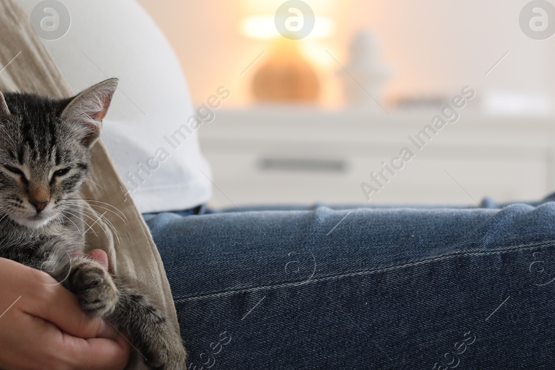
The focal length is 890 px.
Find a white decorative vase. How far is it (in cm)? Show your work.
Location: (365, 73)
Opposite edges: (363, 110), (365, 30)
Apparent size = sqrt((365 - 363)**2 + (110 - 30)**2) = 80 px
Actual size ~ 16.9 cm
Distance from the camera = focal length * actual size / apparent size = 890 * 16.9 / 80 = 188.0 cm
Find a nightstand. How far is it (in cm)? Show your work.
Location: (378, 155)
Opposite edges: (205, 155), (554, 158)
Apparent size = sqrt((554 - 205)**2 + (158 - 155)**2) = 349 px
Actual size ~ 67.5 cm
Distance from the camera = focal length * actual size / apparent size = 890 * 67.5 / 349 = 172.1 cm
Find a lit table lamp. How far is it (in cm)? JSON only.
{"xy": [288, 16], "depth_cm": 189.2}
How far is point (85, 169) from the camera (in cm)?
92.8
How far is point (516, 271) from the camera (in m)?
0.813
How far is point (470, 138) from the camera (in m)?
1.698
